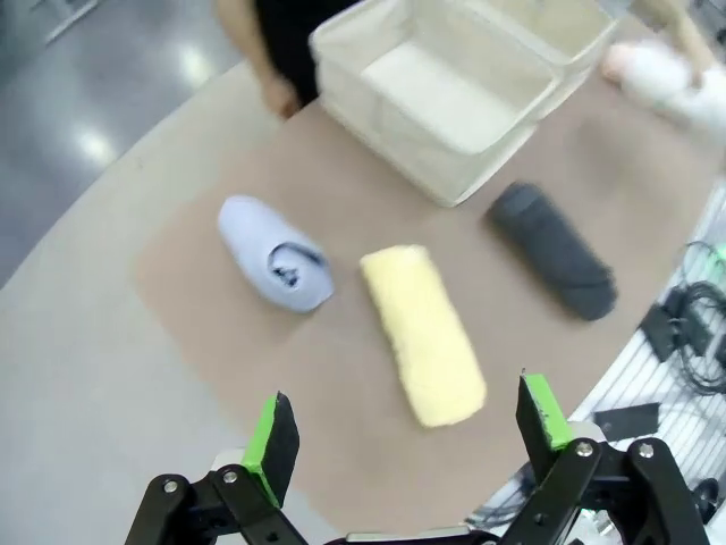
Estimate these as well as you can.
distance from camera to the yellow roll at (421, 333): 17.9 inches
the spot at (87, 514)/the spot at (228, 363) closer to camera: the spot at (228, 363)
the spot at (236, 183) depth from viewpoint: 22.9 inches
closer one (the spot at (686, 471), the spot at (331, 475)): the spot at (331, 475)
